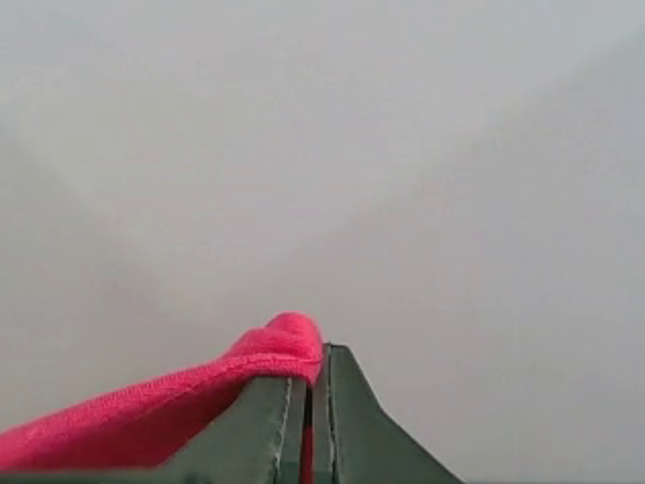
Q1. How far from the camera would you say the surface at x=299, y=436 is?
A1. approximately 9.7 centimeters

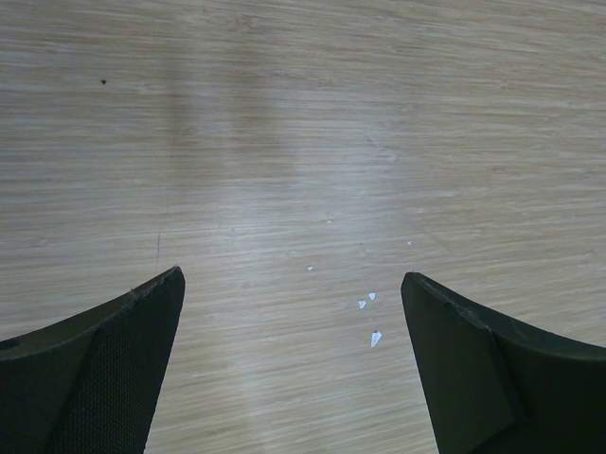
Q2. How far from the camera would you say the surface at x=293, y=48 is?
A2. approximately 21.1 centimeters

